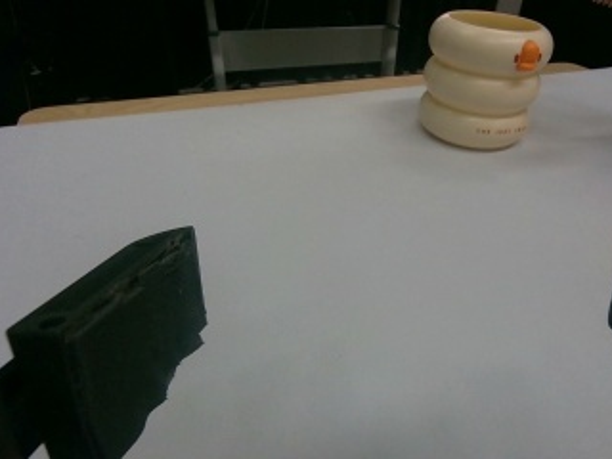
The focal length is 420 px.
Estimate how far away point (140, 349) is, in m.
0.068
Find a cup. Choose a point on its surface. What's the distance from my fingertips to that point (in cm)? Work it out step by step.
Where the fingertips would meet: pixel (402, 257), depth ≈ 11.4 cm
Cup: pixel (492, 46), depth ≈ 31.6 cm
Forward = object depth − fingertip depth = 31.6 − 11.4 = 20.2 cm
Right of the fingertips ≈ 8.6 cm
Down from the fingertips ≈ -14.7 cm
Total distance = √(forward² + right² + down²) = √(20.2² + 8.6² + (-14.7)²) = 26.4 cm
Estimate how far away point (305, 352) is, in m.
0.191
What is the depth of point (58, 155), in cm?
31.3
